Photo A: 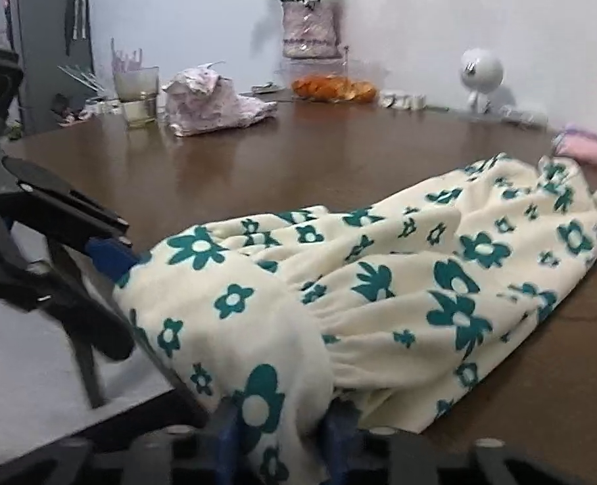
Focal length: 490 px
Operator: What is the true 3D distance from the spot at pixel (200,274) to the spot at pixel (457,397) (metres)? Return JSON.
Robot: {"estimate_m": 0.109}
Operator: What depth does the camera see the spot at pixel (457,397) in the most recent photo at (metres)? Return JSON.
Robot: {"estimate_m": 0.176}
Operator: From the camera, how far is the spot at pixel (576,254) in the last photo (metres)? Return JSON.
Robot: {"estimate_m": 0.272}
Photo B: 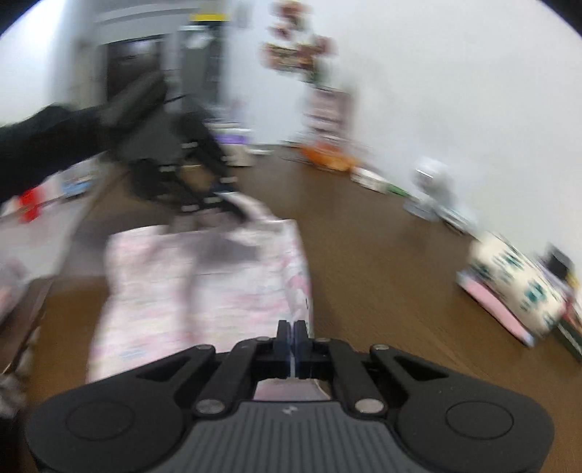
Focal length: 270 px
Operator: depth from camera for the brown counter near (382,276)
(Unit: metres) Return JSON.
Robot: {"estimate_m": 0.368}
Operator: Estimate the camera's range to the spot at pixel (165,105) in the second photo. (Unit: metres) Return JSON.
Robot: {"estimate_m": 0.241}
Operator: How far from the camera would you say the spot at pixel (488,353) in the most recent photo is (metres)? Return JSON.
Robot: {"estimate_m": 0.259}
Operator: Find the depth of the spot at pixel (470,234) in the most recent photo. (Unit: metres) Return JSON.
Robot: {"estimate_m": 0.523}
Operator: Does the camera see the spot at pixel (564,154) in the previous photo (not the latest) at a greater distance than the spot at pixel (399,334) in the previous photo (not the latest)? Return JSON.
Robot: {"estimate": true}
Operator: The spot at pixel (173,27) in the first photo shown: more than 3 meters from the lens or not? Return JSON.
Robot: {"estimate": false}
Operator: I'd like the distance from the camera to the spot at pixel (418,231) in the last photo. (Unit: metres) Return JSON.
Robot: {"estimate_m": 0.498}
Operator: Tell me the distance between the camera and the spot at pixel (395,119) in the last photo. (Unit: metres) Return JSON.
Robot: {"estimate_m": 0.659}
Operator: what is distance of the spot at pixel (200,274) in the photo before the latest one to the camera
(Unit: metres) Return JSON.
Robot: {"estimate_m": 0.178}
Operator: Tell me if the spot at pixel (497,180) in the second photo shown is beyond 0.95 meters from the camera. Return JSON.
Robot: {"estimate": false}
